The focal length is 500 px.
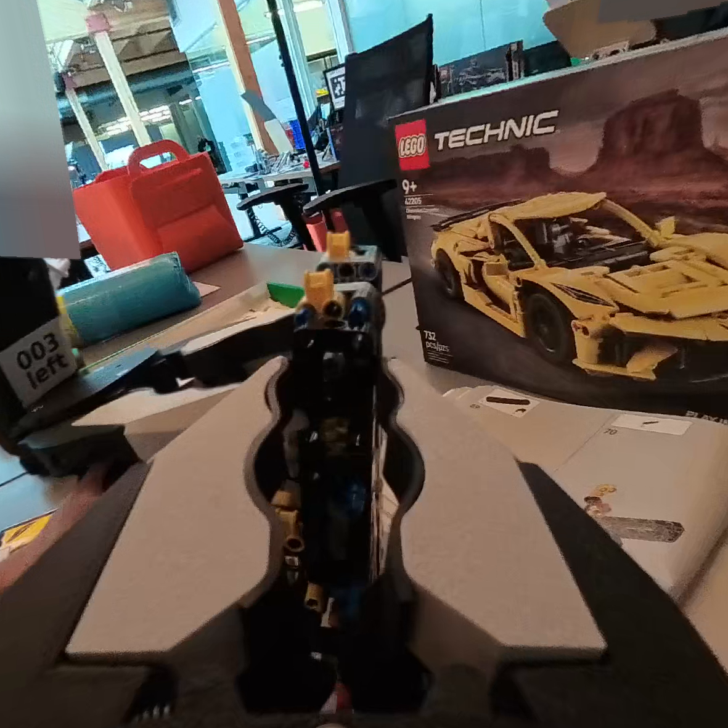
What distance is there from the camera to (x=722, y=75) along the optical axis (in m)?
0.30

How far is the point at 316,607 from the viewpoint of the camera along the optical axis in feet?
0.45

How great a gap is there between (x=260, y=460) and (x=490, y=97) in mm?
406

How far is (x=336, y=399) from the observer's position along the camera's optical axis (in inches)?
5.46

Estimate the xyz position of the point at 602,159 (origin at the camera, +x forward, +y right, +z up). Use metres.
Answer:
(0.369, 0.162, 0.137)

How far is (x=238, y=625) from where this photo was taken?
0.210ft

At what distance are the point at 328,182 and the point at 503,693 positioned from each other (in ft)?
11.19

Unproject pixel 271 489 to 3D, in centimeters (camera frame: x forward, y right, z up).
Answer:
(10.2, -2.0, -2.7)

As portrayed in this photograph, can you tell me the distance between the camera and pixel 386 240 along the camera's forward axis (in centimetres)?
127.5

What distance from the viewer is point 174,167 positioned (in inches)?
50.92

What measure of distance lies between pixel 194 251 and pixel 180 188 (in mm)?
155

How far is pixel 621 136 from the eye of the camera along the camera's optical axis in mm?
355

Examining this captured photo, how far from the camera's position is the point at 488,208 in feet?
1.49

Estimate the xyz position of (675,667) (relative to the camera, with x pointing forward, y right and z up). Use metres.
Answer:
(0.059, 0.038, -0.038)

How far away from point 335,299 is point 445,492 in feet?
0.24

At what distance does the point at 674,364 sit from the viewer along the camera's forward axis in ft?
1.26
